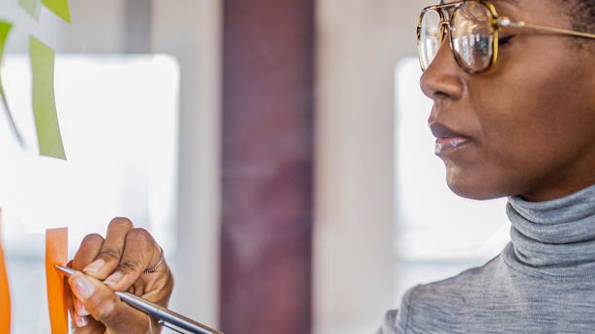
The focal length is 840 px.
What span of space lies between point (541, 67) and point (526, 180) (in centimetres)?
11

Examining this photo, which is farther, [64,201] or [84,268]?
[64,201]

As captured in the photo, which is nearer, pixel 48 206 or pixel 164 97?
pixel 48 206

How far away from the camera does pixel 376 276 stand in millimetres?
1670

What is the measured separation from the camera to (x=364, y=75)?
1688 mm

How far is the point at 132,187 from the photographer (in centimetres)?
167

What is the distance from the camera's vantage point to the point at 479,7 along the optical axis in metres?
0.78

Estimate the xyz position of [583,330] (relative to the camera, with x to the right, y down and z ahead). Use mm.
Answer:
(261, 150, 764)

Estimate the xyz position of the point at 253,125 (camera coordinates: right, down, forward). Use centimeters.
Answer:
(-8, -8, 160)

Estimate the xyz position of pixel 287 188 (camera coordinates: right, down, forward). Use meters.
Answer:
(-0.02, 0.04, 1.60)

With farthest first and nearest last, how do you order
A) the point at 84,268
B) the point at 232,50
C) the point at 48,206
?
the point at 232,50, the point at 48,206, the point at 84,268

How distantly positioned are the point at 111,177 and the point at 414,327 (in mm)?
896

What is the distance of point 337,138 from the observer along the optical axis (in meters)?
1.66

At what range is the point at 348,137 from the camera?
1666mm

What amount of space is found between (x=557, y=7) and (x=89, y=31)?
1.17 metres

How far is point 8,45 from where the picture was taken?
134 cm

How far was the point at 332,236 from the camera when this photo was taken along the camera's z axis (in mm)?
1655

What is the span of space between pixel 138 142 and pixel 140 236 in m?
0.92

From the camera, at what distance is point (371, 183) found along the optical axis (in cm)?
167

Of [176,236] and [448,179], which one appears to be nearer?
[448,179]

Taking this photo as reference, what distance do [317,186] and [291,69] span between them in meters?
0.23

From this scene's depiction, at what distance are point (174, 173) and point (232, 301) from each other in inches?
11.2

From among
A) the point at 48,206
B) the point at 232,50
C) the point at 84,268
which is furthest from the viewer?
the point at 232,50
